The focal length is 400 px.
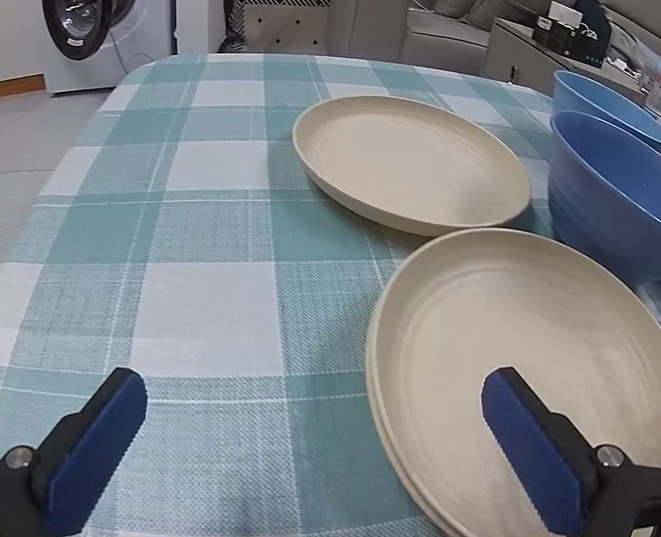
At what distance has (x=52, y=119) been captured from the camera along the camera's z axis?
121.9 cm

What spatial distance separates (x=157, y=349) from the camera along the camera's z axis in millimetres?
185

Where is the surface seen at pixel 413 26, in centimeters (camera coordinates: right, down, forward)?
(30.1, -84.7, 120.6)

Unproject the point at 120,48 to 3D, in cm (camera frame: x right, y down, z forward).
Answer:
(-82.7, -87.1, 125.5)

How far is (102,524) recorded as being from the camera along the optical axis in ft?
0.397

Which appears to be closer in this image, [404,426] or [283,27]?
[404,426]

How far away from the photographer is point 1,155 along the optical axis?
3.414ft

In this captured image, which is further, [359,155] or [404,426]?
[359,155]

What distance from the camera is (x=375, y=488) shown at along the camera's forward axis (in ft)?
0.504

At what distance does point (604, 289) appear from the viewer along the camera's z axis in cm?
22.4

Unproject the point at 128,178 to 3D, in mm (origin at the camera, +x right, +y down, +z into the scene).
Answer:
(-157, -69, 278)

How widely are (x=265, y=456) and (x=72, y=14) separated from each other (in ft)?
5.560

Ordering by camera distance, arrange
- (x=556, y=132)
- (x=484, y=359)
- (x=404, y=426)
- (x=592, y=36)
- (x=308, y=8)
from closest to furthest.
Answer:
(x=404, y=426) < (x=484, y=359) < (x=556, y=132) < (x=592, y=36) < (x=308, y=8)

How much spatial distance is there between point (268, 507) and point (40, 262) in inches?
7.92

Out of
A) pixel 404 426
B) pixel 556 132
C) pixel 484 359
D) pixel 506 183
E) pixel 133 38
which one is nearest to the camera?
pixel 404 426

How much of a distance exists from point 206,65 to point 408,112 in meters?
0.282

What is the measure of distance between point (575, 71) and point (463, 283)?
0.804 m

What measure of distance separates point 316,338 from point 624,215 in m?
0.201

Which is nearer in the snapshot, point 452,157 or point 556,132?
point 556,132

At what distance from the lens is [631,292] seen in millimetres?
208

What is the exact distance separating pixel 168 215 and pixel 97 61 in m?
1.536

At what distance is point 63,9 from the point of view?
3.431 ft

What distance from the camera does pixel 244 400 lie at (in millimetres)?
176
